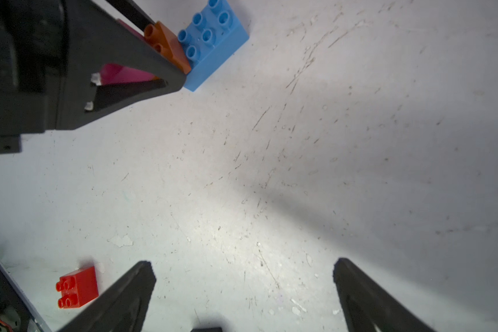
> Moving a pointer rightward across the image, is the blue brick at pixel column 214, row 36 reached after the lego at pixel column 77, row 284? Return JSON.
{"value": "yes"}
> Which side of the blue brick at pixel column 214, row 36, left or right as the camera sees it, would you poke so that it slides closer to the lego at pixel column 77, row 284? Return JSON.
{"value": "right"}
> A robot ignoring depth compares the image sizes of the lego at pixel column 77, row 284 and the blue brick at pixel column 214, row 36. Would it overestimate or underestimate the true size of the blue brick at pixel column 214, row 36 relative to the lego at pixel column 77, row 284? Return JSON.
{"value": "overestimate"}
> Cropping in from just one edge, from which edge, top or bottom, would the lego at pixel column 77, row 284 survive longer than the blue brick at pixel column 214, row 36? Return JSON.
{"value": "top"}
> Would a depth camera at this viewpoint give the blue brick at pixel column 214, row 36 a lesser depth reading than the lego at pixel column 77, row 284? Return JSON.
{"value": "yes"}
